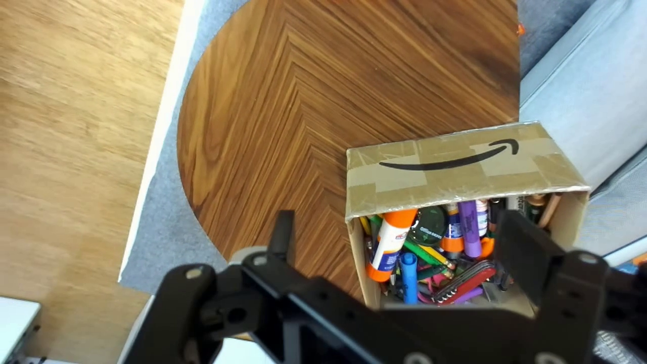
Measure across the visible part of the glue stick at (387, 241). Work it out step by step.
Physical span ≈ 2.6 cm
Opposite edges: (377, 237), (402, 247)
Span in the image = √((402 - 377)² + (247 - 237)²) = 27 px
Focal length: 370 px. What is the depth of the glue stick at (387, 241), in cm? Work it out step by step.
Depth = focal length × physical span / span in the image = 370 × 2.6 / 27 = 35.6 cm
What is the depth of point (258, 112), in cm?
37.9
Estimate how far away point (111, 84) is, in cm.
130.7
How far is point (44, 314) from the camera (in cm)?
206.4
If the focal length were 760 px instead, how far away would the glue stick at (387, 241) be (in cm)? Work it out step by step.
Depth = focal length × physical span / span in the image = 760 × 2.6 / 27 = 73.2 cm
